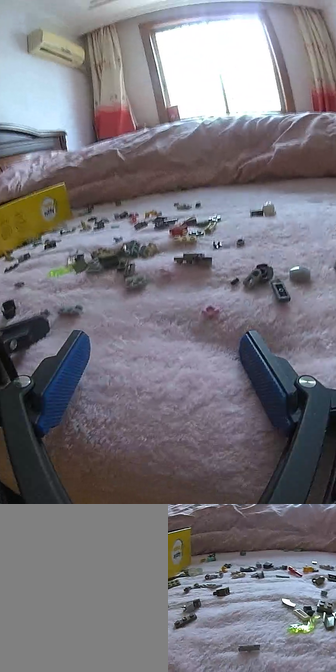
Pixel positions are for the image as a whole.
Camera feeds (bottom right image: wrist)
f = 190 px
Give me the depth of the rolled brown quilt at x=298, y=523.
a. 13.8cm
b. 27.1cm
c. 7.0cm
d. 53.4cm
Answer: d.
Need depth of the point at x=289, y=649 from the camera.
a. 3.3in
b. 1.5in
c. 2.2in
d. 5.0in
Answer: d.
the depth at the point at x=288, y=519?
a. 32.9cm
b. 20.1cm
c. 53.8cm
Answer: c.
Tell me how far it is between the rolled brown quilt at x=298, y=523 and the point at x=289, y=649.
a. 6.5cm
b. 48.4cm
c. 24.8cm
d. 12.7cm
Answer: b.
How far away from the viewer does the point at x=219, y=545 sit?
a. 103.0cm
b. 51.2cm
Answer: b.
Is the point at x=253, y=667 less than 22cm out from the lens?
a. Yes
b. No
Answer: a.
